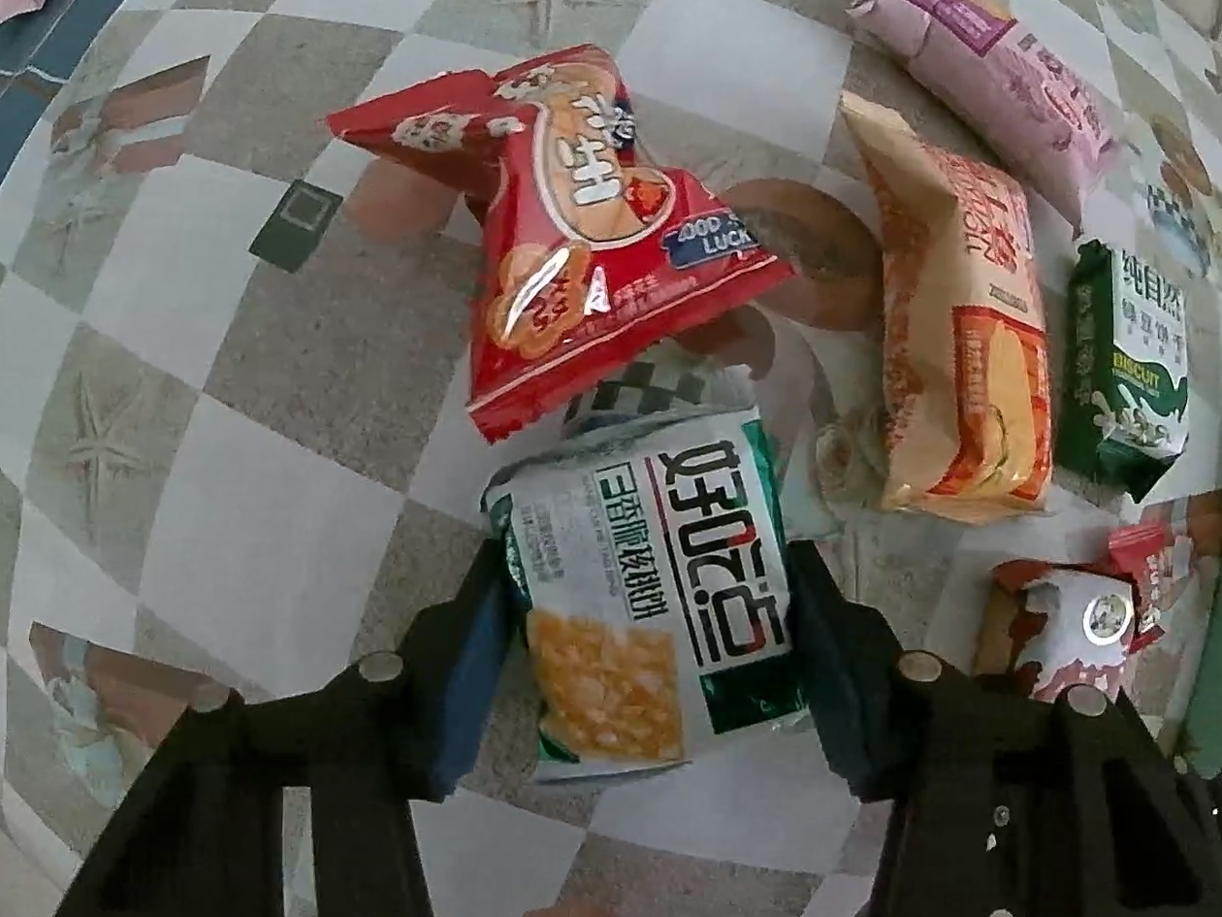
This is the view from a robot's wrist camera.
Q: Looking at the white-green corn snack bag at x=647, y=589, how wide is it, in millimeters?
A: 49 mm
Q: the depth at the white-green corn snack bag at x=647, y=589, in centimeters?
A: 10.3 cm
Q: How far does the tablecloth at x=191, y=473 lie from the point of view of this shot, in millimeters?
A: 122 mm
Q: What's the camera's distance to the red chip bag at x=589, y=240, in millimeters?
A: 99 mm
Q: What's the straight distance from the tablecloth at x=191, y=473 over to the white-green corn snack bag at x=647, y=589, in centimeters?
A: 12.1 cm
